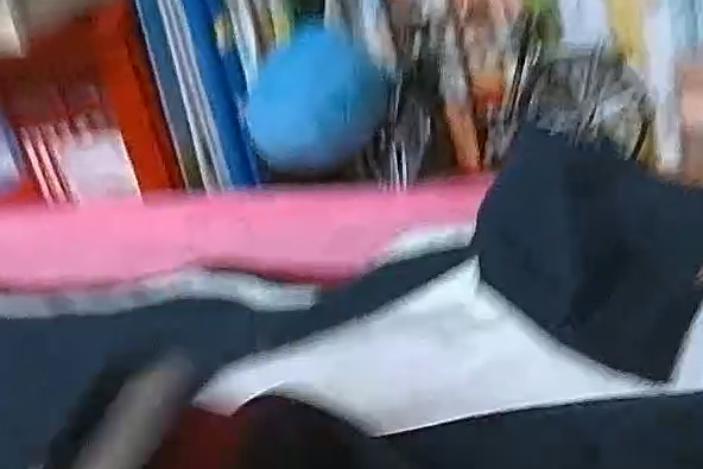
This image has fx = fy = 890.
To push the collar aside, should the gripper travel along the left or right part of the frame?
right
If this photo were rotated 180 degrees, which would then sit nearer the bottom edge, the collar or the blue ball?
the blue ball
In pixel coordinates with the origin at the top-left and y increasing downward, which has the larger y value: the blue ball or the collar?
the collar
If I tell a helper to swap the collar with the blue ball, in which direction would they carry the blue ball across the image, left or right?
right
